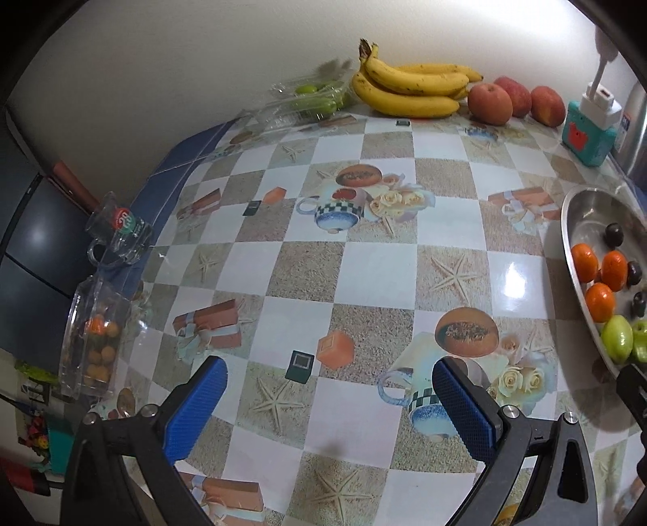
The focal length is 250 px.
The image puts pixel x=540, y=257 at a depth of 17 centimeters.
Relative to the camera, pixel x=275, y=366 sits at a depth of 20 centimeters.
The estimated depth of pixel x=407, y=327 from the camera is 18 centimeters.
